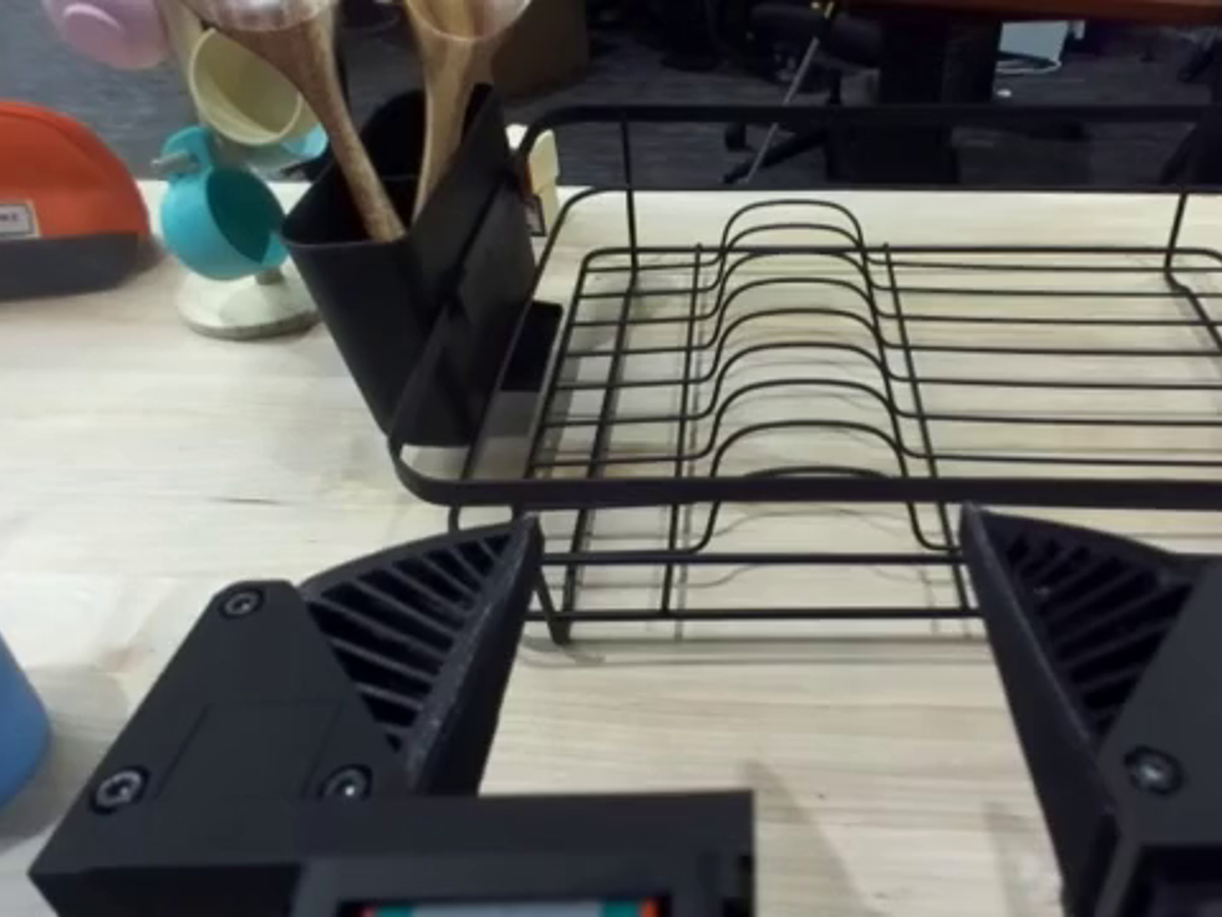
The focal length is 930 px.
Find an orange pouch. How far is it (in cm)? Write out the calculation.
Position in the image: (29, 207)
Opposite edges: (31, 105), (31, 296)
Apparent size = 296 - 105 = 191 px
True size ≈ 10.7 cm
Depth = focal length × true size / apparent size = 930 × 10.7 / 191 = 52.1 cm
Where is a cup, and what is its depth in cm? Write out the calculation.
Position in the image: (222, 207)
Opposite edges: (164, 203), (278, 203)
Apparent size = 278 - 164 = 114 px
True size ≈ 5.7 cm
Depth = focal length × true size / apparent size = 930 × 5.7 / 114 = 46.5 cm
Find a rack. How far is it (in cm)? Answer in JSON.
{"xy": [826, 373], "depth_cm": 47.6}
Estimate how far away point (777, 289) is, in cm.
53.9
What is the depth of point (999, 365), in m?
0.482
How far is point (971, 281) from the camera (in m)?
0.543
